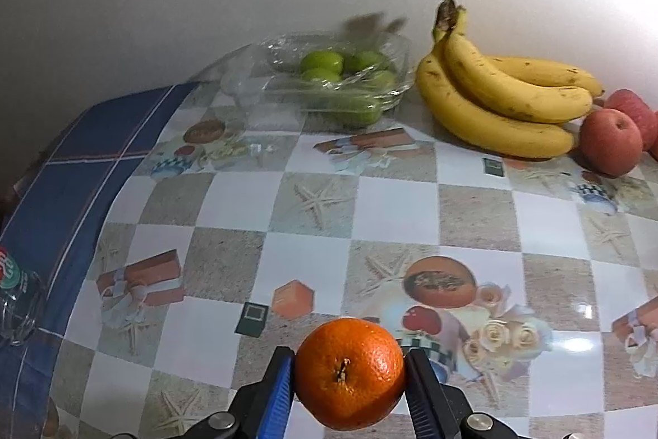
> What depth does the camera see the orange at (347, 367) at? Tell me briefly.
About 0.102m from the camera.
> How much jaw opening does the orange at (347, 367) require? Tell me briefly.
0.035m or so.
